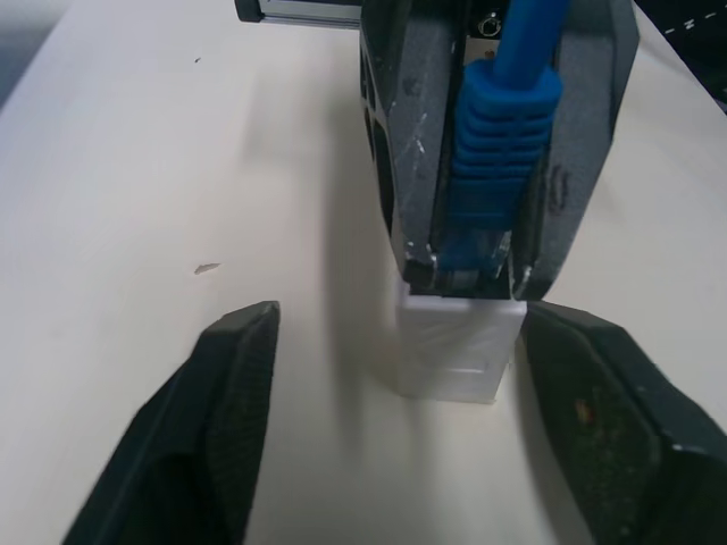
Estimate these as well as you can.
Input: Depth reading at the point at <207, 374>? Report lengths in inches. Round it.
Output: 3 in
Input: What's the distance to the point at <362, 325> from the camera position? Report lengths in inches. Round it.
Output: 4 in
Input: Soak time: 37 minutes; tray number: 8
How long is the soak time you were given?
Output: The soak time is 37 minutes.
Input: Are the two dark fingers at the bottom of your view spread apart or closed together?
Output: They are open, with a wide gap between them.
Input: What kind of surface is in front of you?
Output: A plain, pale, flat surface
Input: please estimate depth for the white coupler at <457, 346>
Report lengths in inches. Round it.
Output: 3 in
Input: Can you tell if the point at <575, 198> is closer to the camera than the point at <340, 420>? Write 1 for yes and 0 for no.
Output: 1
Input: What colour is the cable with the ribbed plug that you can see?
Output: Blue
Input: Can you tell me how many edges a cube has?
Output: A cube has 12 edges.
